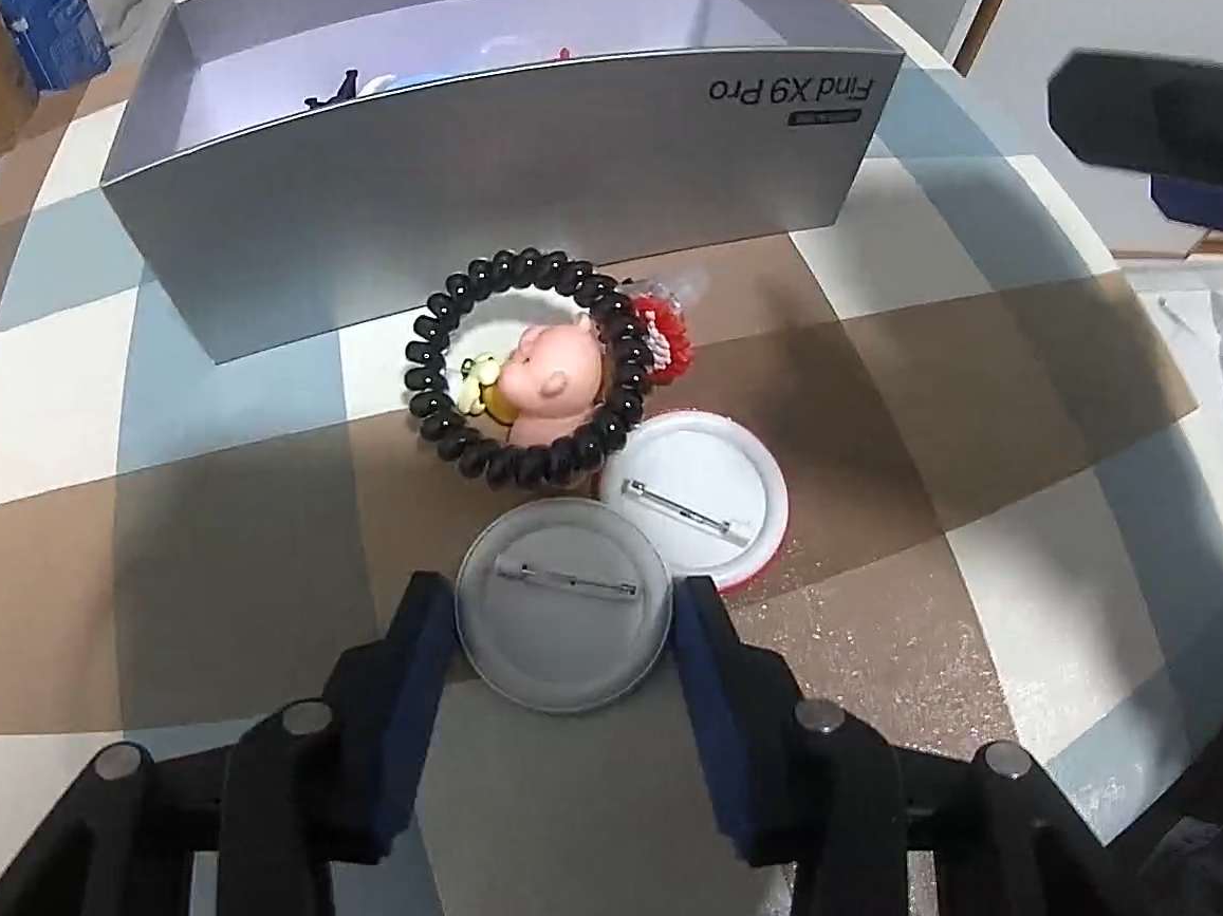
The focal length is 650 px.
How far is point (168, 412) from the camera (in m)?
0.14
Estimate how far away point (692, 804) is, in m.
0.11
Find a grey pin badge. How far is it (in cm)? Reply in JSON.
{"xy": [563, 604], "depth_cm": 12.0}
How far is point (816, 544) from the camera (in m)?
0.13
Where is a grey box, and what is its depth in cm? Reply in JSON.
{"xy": [477, 182], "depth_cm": 12.9}
